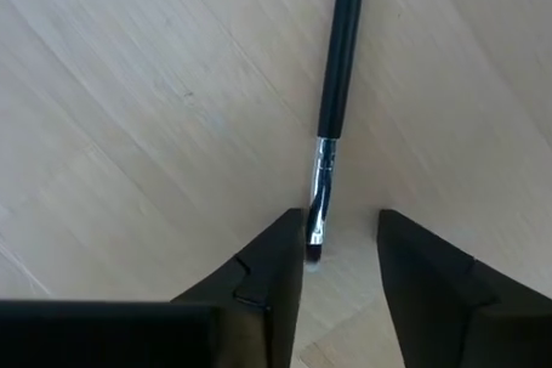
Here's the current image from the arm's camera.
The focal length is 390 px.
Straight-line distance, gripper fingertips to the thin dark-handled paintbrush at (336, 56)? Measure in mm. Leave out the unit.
48
